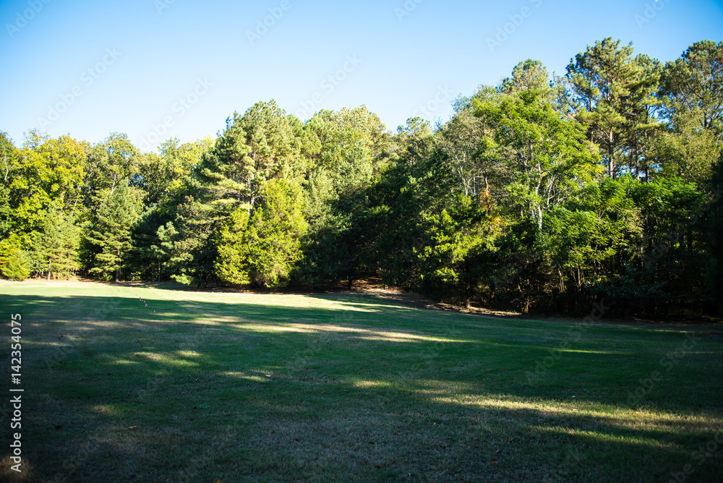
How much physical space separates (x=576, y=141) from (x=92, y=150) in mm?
72632

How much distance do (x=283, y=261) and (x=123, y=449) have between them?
34110mm

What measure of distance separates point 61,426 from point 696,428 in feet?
27.2

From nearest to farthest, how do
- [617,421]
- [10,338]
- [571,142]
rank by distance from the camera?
[617,421], [10,338], [571,142]

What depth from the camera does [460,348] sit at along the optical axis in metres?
11.6

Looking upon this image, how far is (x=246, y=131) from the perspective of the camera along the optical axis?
4319 cm

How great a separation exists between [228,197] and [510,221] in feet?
99.9

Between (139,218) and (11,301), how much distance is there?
37.9m

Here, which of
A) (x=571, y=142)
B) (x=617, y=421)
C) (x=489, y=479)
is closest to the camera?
(x=489, y=479)

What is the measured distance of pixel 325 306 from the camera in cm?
2552

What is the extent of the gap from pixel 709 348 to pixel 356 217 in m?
34.5

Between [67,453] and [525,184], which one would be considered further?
[525,184]

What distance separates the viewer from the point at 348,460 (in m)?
4.71

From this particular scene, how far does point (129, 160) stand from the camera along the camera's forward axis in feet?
223

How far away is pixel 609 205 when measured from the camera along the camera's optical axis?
2252 cm

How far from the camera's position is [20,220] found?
5094 centimetres

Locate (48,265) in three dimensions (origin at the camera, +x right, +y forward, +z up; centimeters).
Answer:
(-3989, 5078, -309)

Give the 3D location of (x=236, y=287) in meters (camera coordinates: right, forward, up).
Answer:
(-13.81, 44.06, -5.08)

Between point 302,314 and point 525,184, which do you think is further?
point 525,184

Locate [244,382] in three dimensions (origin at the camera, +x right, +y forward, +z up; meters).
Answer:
(-2.25, 7.61, -2.70)

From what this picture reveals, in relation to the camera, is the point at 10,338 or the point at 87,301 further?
the point at 87,301

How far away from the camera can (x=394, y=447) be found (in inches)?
198

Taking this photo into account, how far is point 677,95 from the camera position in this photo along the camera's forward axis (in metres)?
40.4
